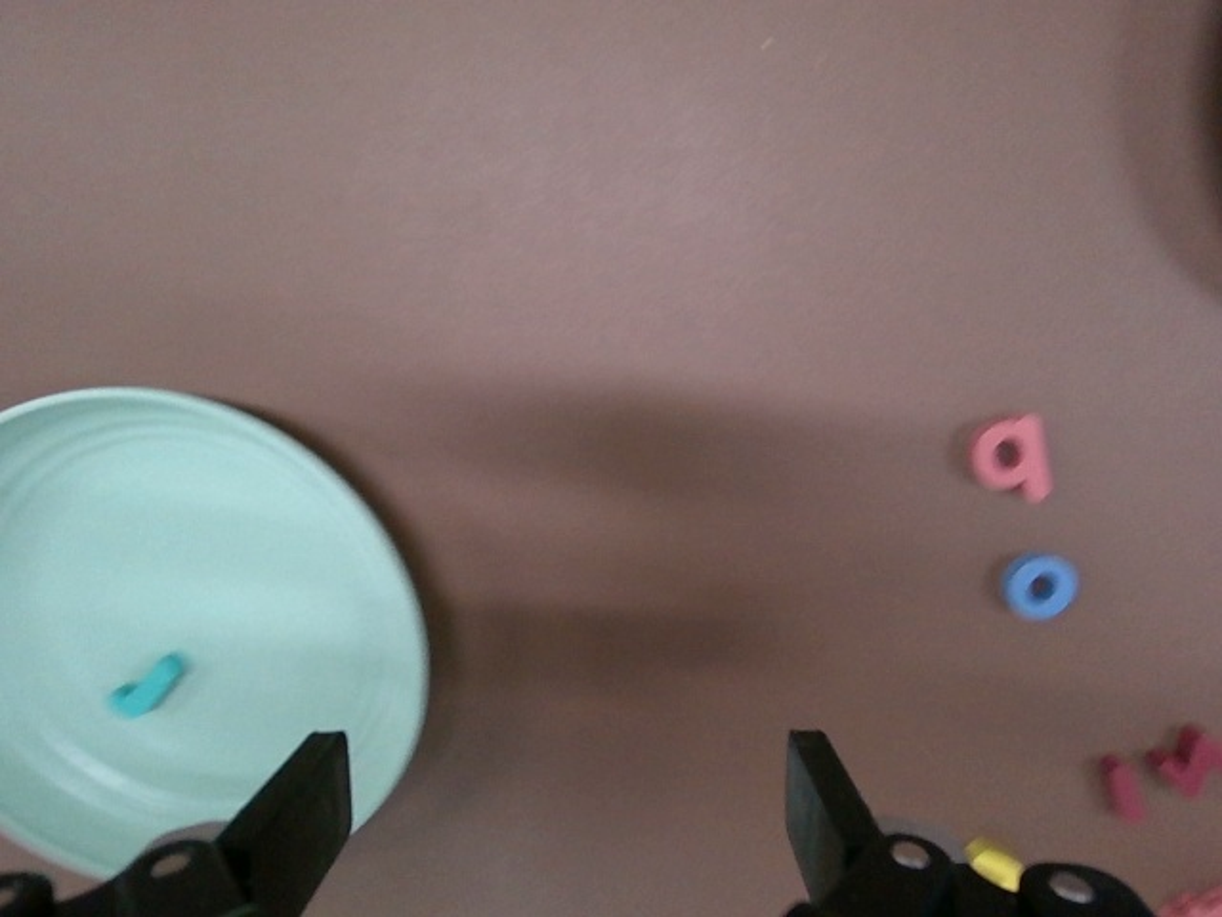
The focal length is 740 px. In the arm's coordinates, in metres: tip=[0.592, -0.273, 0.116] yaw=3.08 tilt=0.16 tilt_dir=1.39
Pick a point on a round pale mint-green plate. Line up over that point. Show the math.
Round pale mint-green plate: pixel (287, 497)
Spot straight below the gripper: (596, 548)
Gap right in the image ≈ -0.114 m
Gap up in the image ≈ 0.024 m
Image right, in the arm's axes = (cos(yaw), sin(yaw)) = (cos(3.08), sin(3.08)) = (-0.998, 0.062)
Image up, in the arm's axes = (-sin(yaw), cos(yaw)) = (-0.062, -0.998)
Move = gap right × image right + gap up × image up = -0.114 × (-0.998, 0.062) + 0.024 × (-0.062, -0.998) = (0.112, -0.031) m
Goal = tip + move = (0.592, -0.273) + (0.112, -0.031) = (0.704, -0.304) m
Length of the move = √(0.112² + (-0.031)²) = 0.116 m
Already lined up (within 0.02 m)? 0.116 ≥ 0.02, so no
